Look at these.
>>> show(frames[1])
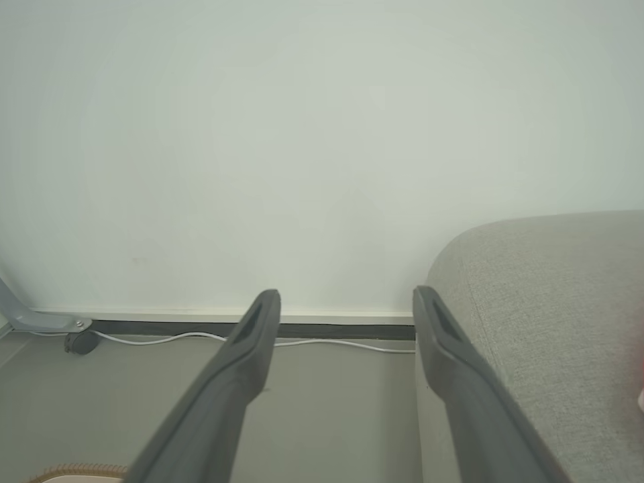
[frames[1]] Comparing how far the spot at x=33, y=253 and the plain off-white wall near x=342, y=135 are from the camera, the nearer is the plain off-white wall near x=342, y=135.
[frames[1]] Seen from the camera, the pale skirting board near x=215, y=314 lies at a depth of 0.779 m.
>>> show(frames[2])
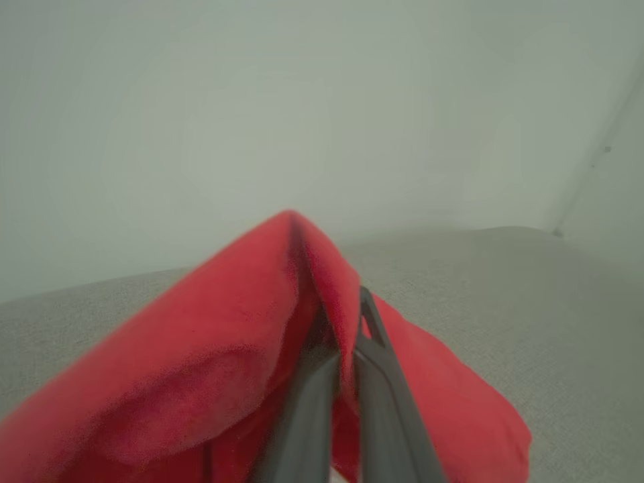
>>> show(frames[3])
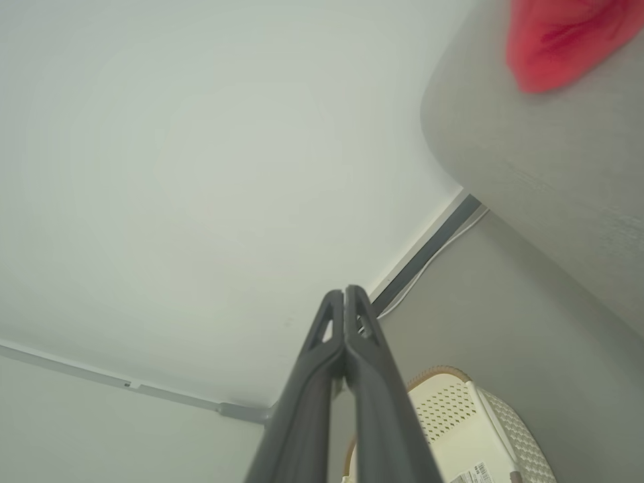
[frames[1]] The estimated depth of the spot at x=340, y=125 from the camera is 0.527 m.
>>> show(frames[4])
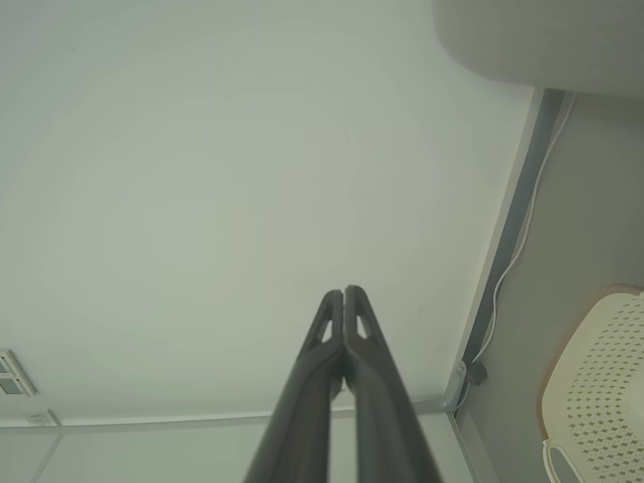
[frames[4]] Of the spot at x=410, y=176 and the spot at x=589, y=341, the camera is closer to the spot at x=589, y=341.
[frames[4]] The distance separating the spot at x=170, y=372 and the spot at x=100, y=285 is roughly 0.301 m.
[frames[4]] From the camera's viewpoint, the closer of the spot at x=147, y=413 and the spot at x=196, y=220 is the spot at x=196, y=220.
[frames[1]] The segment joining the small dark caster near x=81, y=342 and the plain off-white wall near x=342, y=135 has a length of 0.794 m.
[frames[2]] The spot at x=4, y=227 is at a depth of 0.353 m.
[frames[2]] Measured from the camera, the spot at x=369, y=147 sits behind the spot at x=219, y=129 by 0.116 m.
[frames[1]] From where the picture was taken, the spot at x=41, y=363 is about 0.800 m away.
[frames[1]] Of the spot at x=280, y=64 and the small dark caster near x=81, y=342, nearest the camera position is the spot at x=280, y=64.
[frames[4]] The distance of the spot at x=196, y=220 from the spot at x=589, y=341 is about 0.737 m.
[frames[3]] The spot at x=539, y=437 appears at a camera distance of 0.449 m.
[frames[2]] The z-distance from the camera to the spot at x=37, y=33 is 0.303 m.
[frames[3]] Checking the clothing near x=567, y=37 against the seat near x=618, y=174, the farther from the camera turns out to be the clothing.
